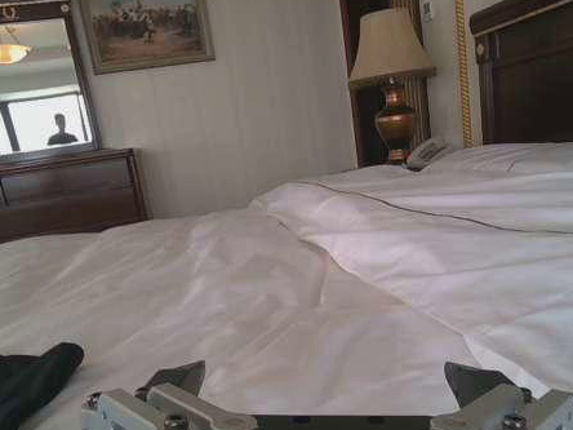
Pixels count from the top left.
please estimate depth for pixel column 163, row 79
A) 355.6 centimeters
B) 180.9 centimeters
A
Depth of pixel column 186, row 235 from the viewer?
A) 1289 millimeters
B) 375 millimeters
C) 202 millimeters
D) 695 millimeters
A
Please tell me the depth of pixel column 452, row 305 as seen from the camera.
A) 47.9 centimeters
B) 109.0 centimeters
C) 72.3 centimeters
A
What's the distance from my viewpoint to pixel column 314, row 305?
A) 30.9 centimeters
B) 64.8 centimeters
B
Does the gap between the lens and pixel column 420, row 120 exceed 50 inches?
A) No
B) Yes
B
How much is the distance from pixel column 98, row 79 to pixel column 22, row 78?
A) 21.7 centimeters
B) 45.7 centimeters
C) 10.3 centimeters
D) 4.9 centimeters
B
